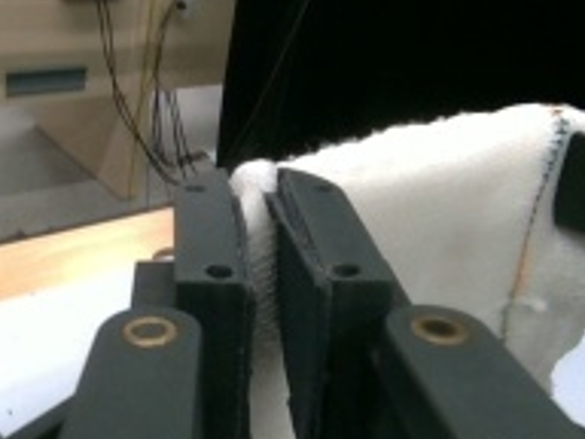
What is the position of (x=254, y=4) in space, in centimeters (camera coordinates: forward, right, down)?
(148.8, -8.9, -48.8)

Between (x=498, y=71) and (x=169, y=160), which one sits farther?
(x=169, y=160)

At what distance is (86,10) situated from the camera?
147.8 cm

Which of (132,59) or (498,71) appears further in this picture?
(132,59)

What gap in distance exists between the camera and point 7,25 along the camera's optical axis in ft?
4.501

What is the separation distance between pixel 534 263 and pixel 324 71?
4.896 ft

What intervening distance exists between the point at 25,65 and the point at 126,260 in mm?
1092

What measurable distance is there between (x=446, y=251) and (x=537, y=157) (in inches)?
1.41

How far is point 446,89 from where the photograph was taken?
1516 mm

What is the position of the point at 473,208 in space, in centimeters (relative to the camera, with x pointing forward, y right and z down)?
(15.8, 4.0, -0.3)

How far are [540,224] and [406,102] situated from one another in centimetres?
147.0

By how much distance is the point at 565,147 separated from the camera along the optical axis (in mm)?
169

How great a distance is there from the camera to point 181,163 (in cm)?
194.4

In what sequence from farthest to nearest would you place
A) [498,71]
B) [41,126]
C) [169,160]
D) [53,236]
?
[41,126] > [169,160] > [498,71] > [53,236]

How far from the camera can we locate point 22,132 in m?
2.097

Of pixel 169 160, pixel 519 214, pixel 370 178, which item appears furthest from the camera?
pixel 169 160

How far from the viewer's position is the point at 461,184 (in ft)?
0.499

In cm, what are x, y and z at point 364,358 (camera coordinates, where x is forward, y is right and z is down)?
(7.8, 0.8, 1.6)

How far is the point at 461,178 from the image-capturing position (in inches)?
5.98

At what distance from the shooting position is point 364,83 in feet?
5.540

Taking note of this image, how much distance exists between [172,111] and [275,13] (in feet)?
1.521

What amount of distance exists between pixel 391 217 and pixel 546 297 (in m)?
0.063

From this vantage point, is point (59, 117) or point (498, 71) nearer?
point (498, 71)
